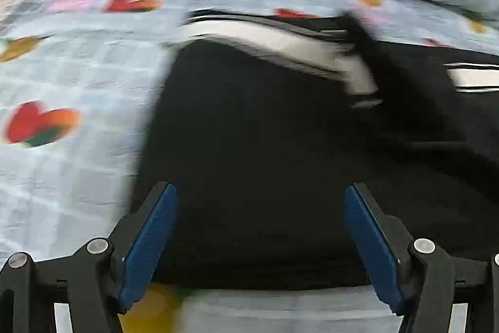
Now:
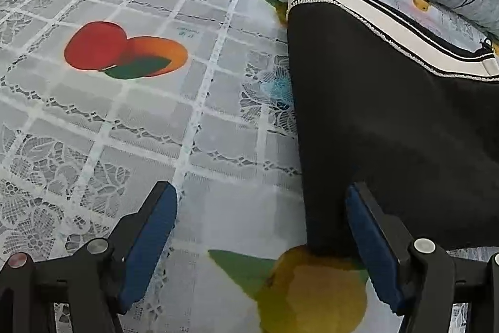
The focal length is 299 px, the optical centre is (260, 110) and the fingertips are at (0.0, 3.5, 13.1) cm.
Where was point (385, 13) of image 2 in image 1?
[277, 33]
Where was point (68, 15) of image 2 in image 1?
[11, 99]
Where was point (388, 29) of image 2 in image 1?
[274, 46]
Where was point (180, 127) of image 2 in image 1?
[65, 181]
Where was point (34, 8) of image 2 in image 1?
out of view
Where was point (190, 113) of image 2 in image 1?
[71, 171]
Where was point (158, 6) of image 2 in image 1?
[73, 79]
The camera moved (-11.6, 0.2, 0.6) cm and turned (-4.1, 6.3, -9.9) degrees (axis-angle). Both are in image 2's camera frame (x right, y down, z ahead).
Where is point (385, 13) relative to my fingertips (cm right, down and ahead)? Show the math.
Match in image 1: (277, 33)
Lens distortion: too large to triangulate
Depth by eye ~ 26.3 cm
Right of the camera ~ 12.2 cm
Down from the camera ~ -9.4 cm
From the fingertips = (right, down, depth) - fingertips = (12.2, -9.4, 26.3) - (0.0, 3.5, 13.1) = (12.2, -12.9, 13.2) cm
Would closing now pinch that exact spot? no
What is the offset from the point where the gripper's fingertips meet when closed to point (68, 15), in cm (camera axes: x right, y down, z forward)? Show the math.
Match in image 1: (11, 99)
Lens distortion: too large to triangulate
Depth by eye ~ 17.7 cm
Right of the camera ~ -14.0 cm
Down from the camera ~ -6.9 cm
From the fingertips = (right, down, depth) - fingertips = (-14.0, -6.9, 17.7) - (0.0, 3.5, 13.1) = (-14.0, -10.4, 4.6) cm
Would closing now pinch that exact spot? no
